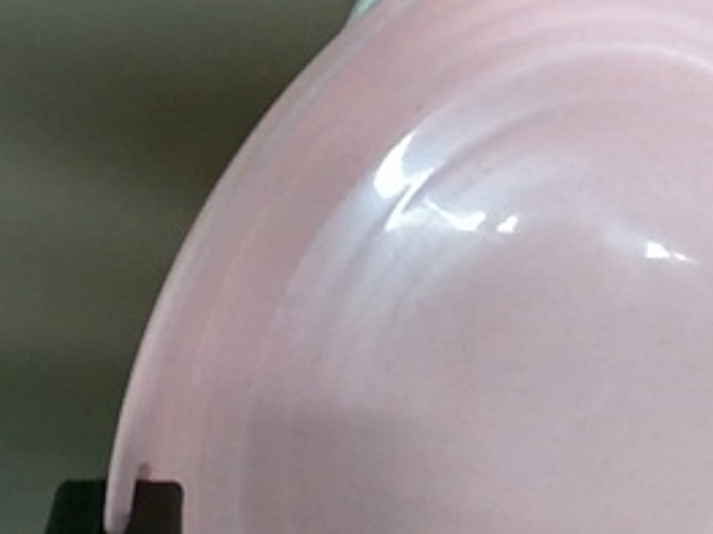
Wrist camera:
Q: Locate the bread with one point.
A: bread not visible
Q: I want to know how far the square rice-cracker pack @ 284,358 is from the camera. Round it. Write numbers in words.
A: can't see any square rice-cracker pack
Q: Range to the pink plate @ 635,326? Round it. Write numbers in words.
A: eighteen centimetres
